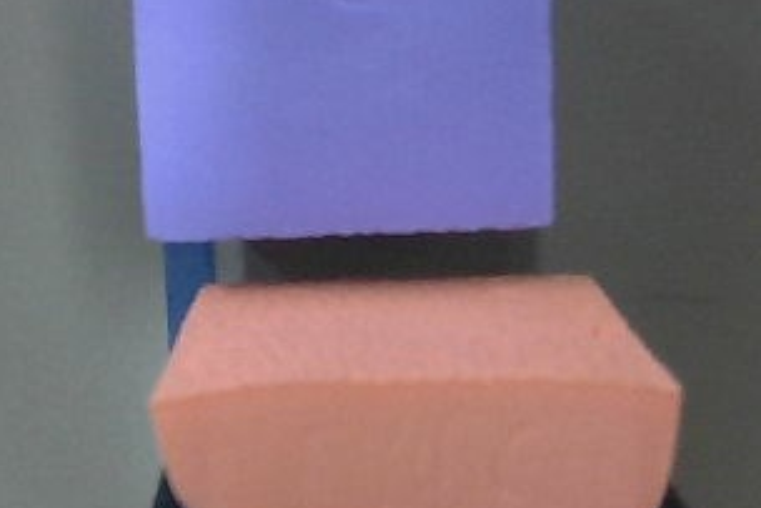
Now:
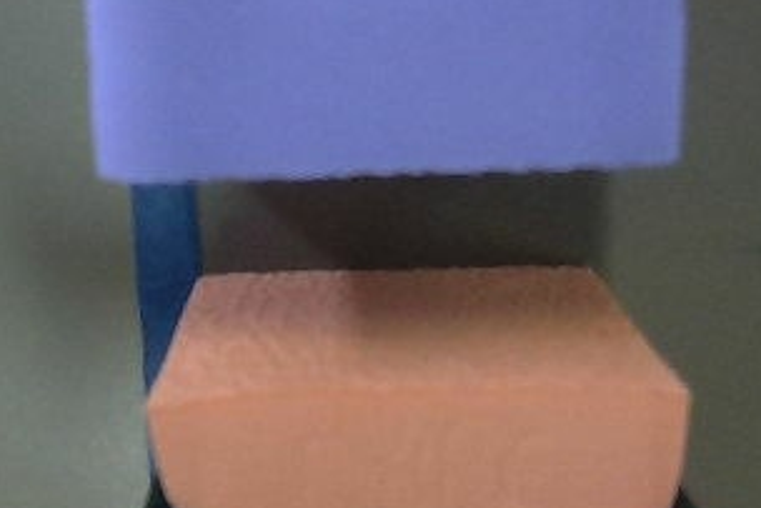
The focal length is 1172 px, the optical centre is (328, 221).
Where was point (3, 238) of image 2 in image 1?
[61, 294]
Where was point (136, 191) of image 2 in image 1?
[165, 255]
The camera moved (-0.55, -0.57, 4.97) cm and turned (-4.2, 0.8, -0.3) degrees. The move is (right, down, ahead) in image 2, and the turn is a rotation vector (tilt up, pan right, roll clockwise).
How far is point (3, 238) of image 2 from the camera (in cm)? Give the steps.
Match in image 1: (61, 294)
Lens distortion: small
With the camera's turn undone = (61, 294) rotated by (4.2, -0.8, 0.3) degrees = (44, 207)
Shift in x = 44 - 3 = 41 px
Pixels from centre = 44 - 328 = -284 px
Depth = (focal length × move right - pixels from centre × move ahead) / shift = (1172 × (-0.55) - (-284) × 4.97) / 41 = (-644.6 - (-1411.48)) / 41 = 766.88 / 41 = 18.7 cm
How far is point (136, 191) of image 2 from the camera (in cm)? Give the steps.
Match in image 1: (165, 255)
Lens distortion: small
With the camera's turn undone = (165, 255) rotated by (4.2, -0.8, 0.3) degrees = (148, 168)
Shift in y = 168 - 191 = -23 px
Pixels from centre = 168 - 221 = -53 px
Depth = (focal length × move down - pixels from centre × move ahead) / shift = (1172 × (-0.57) - (-53) × 4.97) / (-23) = (-668.04 - (-263.41)) / (-23) = -404.63 / (-23) = 17.6 cm
